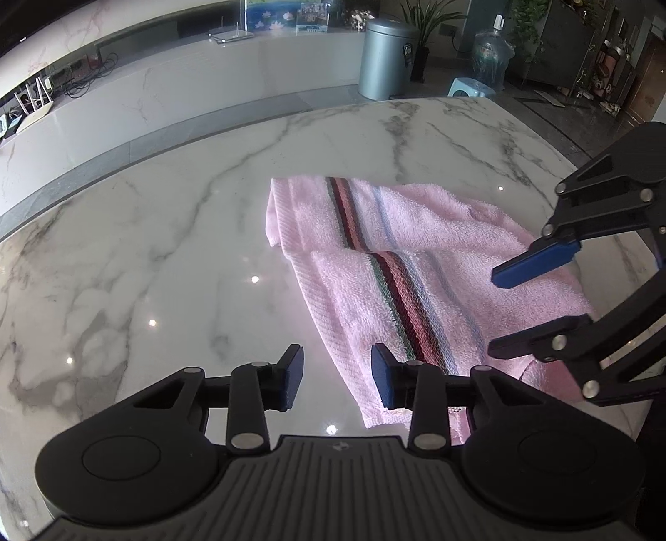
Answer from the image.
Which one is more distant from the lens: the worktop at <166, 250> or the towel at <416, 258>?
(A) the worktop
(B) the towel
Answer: A
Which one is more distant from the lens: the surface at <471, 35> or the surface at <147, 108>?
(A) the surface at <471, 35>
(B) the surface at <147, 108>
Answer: A
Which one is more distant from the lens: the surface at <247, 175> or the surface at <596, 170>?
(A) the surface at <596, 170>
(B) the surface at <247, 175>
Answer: B
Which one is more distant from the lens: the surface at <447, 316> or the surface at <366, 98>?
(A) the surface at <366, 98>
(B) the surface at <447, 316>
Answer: A
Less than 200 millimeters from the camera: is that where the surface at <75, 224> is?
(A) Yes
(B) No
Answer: B
